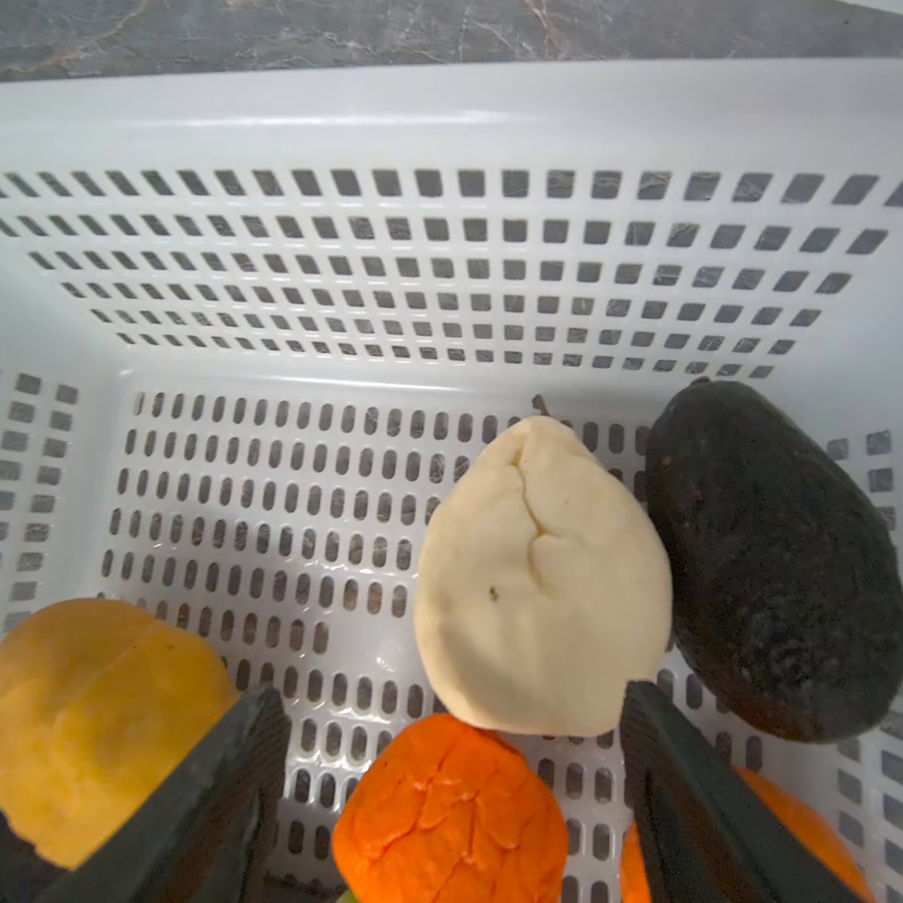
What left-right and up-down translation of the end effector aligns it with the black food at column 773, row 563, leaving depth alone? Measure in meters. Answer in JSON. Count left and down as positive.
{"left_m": -0.081, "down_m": -0.004}
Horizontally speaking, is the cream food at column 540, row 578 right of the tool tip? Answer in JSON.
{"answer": true}
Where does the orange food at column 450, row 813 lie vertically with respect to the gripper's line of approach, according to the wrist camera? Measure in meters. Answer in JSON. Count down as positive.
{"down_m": 0.053}
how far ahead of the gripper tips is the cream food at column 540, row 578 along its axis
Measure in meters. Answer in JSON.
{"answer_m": 0.032}
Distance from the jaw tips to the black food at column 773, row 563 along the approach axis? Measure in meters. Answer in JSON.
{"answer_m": 0.036}
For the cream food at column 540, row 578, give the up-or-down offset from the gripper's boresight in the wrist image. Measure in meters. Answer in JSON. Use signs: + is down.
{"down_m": -0.003}
